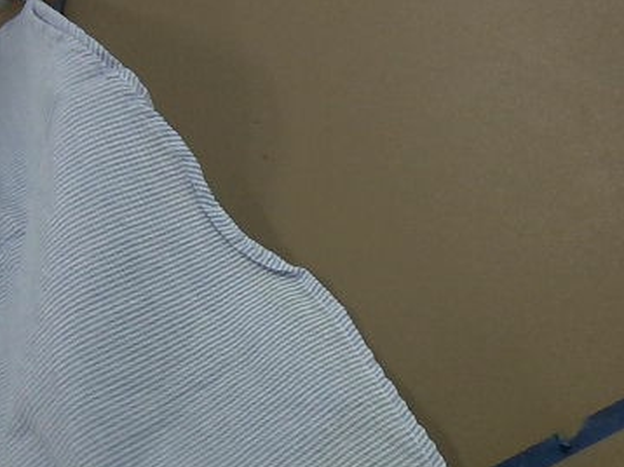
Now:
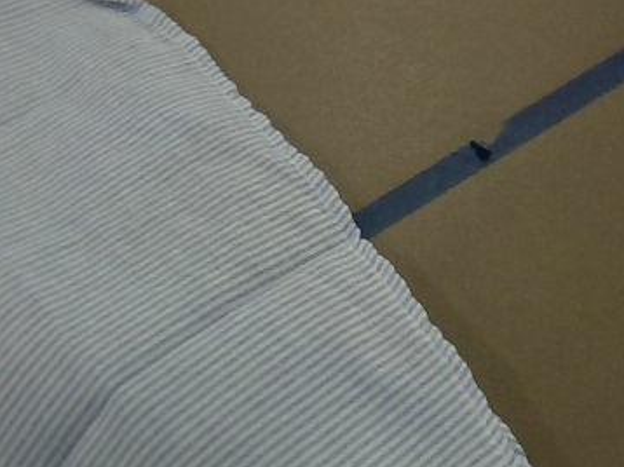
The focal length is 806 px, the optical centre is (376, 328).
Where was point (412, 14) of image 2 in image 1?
[514, 301]
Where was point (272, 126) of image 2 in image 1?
[399, 396]
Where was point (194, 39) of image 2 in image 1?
[343, 308]
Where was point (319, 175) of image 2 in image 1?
[433, 447]
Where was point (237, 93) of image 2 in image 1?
[374, 361]
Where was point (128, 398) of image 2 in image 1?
out of view
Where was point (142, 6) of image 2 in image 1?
[304, 274]
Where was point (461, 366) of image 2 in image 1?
out of view
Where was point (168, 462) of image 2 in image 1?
out of view
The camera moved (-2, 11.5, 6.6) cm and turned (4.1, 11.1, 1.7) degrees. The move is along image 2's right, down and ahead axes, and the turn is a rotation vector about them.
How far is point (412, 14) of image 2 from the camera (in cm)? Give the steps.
In image 1: (514, 301)
Lens distortion: small
Without the rotation = (514, 301) rotated by (-4.1, -11.1, -1.7) degrees = (356, 357)
Disparity in y = 357 − 14 = 343 px
Pixels from centre = 357 − 328 = 29 px
Depth = (focal length × move down − pixels from centre × move ahead) / disparity = (806 × 11.5 − 29 × 6.6) / 343 = (9269 − 191.4) / 343 = 9077.6 / 343 = 26.5 cm
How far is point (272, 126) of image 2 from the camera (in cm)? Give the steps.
In image 1: (399, 396)
Lens distortion: small
Without the rotation = (399, 396) rotated by (-4.1, -11.1, -1.7) degrees = (244, 458)
Disparity in y = 458 − 126 = 332 px
Pixels from centre = 458 − 328 = 130 px
Depth = (focal length × move down − pixels from centre × move ahead) / disparity = (806 × 11.5 − 130 × 6.6) / 332 = (9269 − 858) / 332 = 8411 / 332 = 25.3 cm
